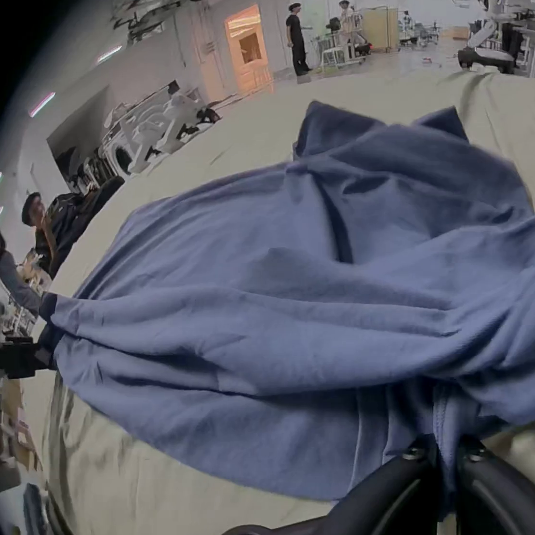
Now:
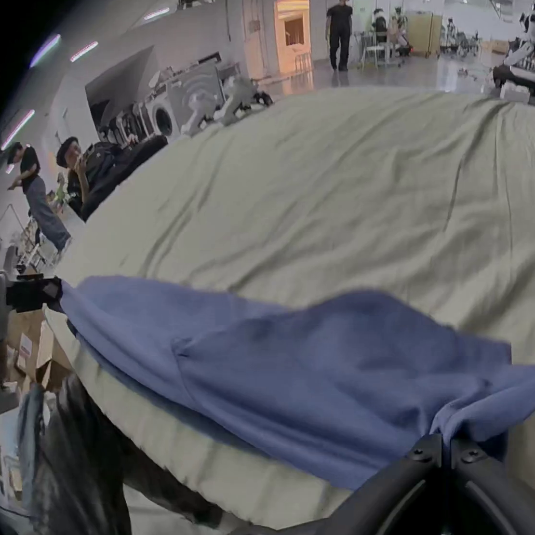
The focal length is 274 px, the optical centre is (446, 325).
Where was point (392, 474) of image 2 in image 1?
on the gripper
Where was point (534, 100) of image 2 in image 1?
[506, 78]
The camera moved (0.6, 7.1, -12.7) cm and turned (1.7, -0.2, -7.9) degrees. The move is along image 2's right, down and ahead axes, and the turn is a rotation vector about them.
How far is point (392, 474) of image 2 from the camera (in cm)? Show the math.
Match in image 1: it moves with the camera, so can't triangulate
Depth ≈ 7.6 cm
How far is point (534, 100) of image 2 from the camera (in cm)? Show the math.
Match in image 1: (506, 78)
Lens distortion: too large to triangulate
Depth ≈ 259.1 cm
